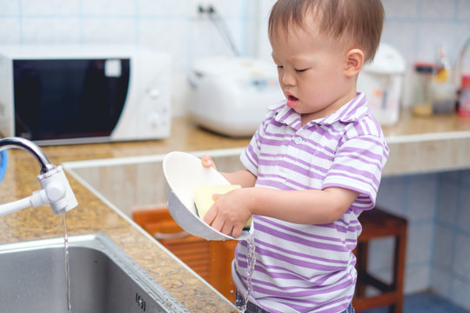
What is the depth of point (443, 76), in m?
2.629
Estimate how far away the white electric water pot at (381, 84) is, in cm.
229.5
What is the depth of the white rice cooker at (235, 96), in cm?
206.1
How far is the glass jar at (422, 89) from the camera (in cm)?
268.8
